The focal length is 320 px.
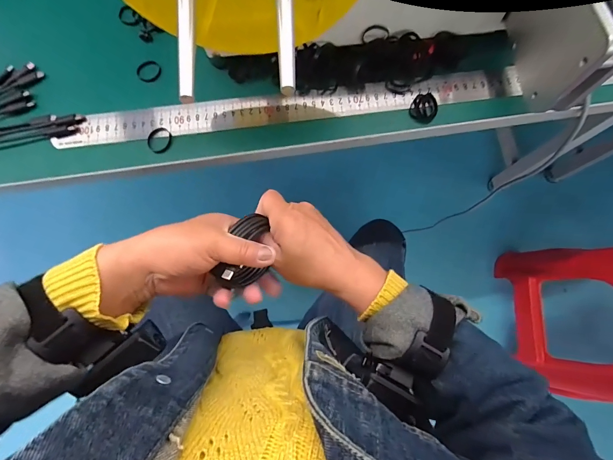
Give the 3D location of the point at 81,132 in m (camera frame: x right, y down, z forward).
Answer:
(-0.248, -0.107, 0.351)

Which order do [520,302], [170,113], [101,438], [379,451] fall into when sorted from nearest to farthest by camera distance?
1. [101,438]
2. [379,451]
3. [170,113]
4. [520,302]

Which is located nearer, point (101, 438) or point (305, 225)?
point (101, 438)

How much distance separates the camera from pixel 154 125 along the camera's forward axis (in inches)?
13.86

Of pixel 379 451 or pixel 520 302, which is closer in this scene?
pixel 379 451

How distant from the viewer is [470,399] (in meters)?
0.240

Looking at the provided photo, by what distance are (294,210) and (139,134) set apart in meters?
0.210

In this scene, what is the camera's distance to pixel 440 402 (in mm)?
257

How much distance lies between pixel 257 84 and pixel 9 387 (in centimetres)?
33.5

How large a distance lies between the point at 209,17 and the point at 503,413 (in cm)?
37.6

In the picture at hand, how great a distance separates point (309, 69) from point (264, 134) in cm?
8.7

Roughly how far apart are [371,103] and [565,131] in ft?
2.480

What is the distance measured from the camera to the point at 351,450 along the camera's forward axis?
0.124 m

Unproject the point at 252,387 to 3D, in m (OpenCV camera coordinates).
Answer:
(-0.037, 0.107, 0.218)

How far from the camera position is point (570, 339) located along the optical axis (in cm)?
100.4

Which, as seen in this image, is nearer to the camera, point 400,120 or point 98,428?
point 98,428

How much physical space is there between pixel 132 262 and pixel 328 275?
0.150m

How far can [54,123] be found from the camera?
0.352m

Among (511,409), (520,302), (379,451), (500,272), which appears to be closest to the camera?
(379,451)

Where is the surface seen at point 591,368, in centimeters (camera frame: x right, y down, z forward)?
(64.5, 31.5, 72.3)

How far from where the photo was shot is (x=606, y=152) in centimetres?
92.0

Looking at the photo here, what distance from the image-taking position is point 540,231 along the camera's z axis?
1.008 meters

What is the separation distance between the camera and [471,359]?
25.1 cm
